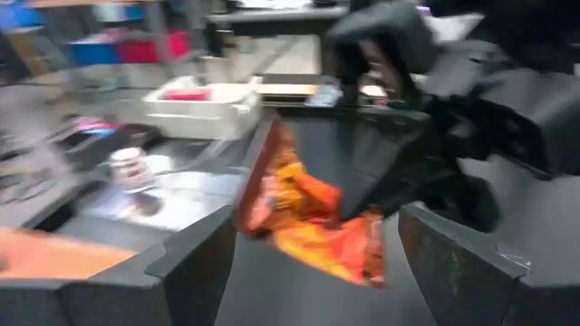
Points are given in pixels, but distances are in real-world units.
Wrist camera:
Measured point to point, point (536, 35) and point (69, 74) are 458.5 centimeters apart.
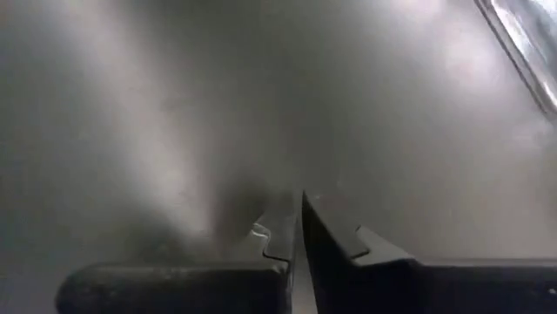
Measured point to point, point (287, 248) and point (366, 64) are 14.9 centimeters apart.
